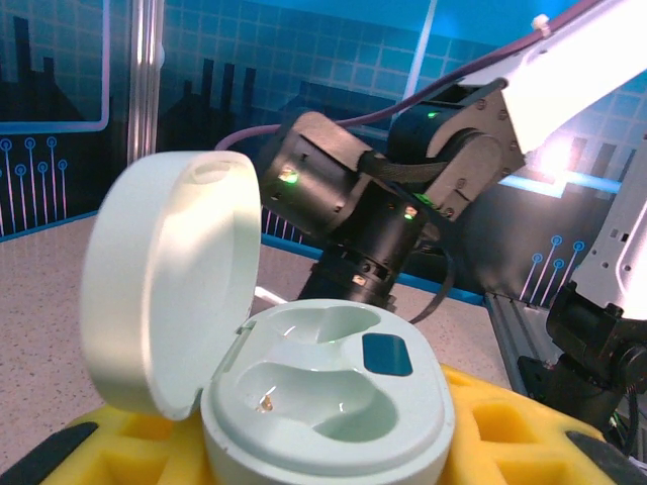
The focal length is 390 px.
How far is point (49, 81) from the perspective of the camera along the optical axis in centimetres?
59.4

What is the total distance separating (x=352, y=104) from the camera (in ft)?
2.28

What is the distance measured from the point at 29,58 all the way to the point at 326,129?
22.26 inches

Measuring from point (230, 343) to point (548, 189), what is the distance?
2.315 feet

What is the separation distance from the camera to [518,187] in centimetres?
66.5

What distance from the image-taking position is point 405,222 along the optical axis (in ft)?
0.87

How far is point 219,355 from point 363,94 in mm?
677

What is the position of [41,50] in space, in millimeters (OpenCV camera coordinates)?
(-413, -282, 572)

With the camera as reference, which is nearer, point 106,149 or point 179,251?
point 179,251

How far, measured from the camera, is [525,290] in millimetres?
710

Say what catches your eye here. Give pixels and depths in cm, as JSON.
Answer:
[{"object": "pale mint charging case", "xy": [328, 400], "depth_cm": 6.2}]

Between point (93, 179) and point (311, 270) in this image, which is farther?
point (93, 179)

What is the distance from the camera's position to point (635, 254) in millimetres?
338

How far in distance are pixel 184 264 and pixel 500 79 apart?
0.819 feet

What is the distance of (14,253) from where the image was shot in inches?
20.81

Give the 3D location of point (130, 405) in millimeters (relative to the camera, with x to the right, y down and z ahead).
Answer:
(-25, 21, 50)

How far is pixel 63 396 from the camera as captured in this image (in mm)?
328

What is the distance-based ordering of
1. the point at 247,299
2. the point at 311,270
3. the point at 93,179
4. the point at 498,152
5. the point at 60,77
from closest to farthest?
the point at 247,299 < the point at 498,152 < the point at 311,270 < the point at 60,77 < the point at 93,179
